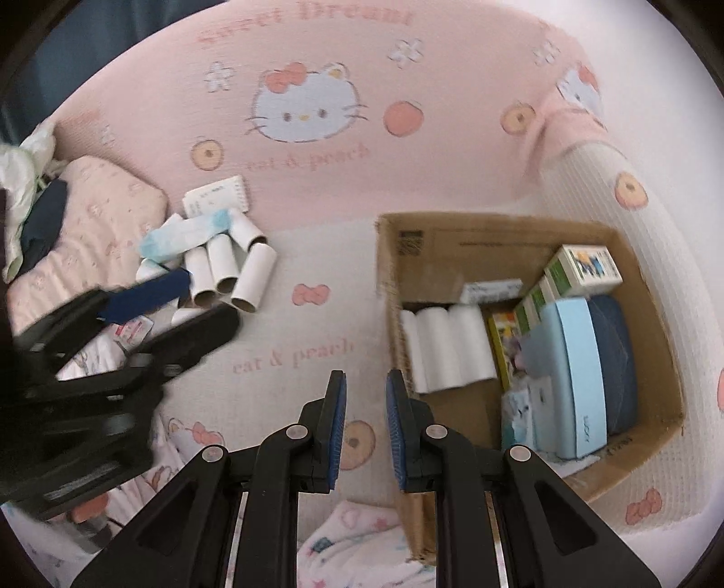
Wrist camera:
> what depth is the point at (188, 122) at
The camera is separated from the point at (188, 122) by 34.8 centimeters.
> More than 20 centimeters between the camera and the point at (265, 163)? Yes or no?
yes
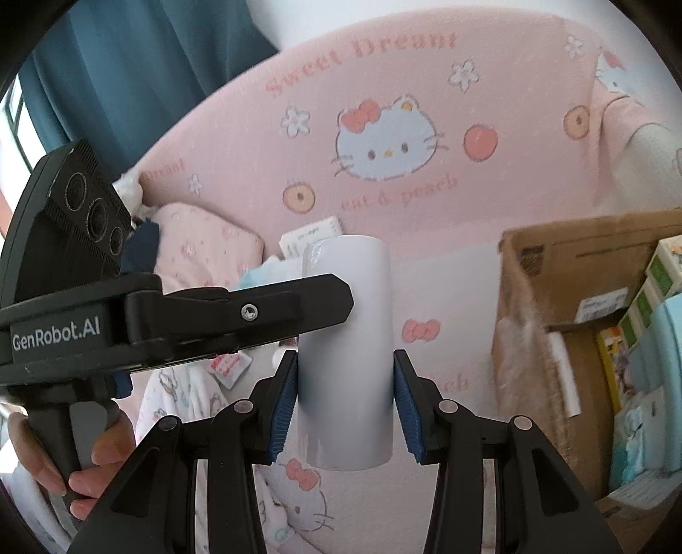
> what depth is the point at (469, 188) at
The camera is separated from the point at (469, 188) by 40.9 centimeters.
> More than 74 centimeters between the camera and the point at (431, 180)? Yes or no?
no
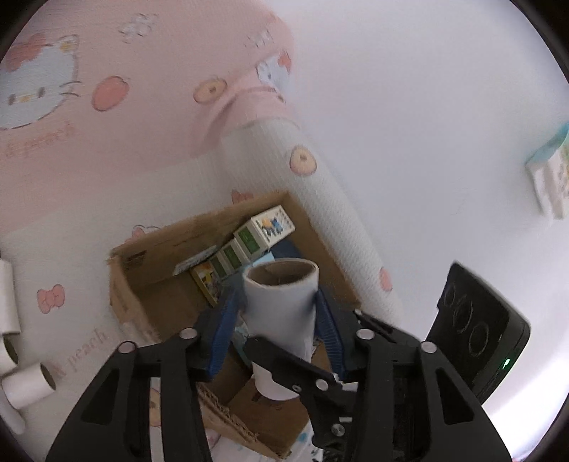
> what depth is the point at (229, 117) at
The camera is separated from the point at (229, 117) by 38.6 centimeters.
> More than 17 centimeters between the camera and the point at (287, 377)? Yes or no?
no
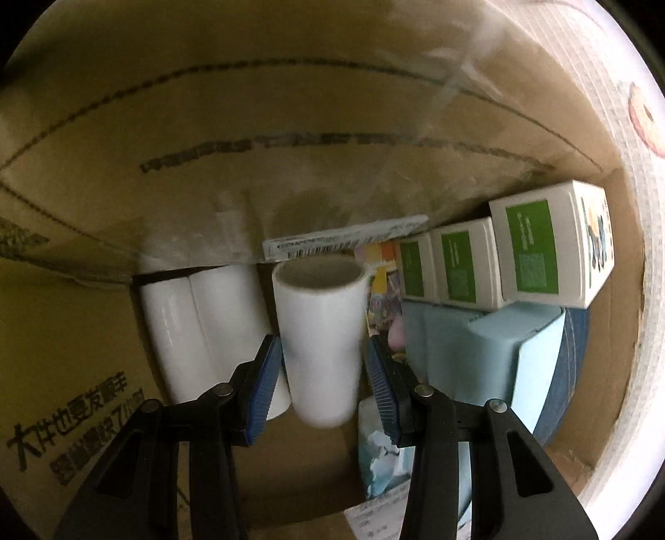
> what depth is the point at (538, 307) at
The camera is separated from the point at (538, 307) by 8.9 centimeters.
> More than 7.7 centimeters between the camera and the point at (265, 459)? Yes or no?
yes
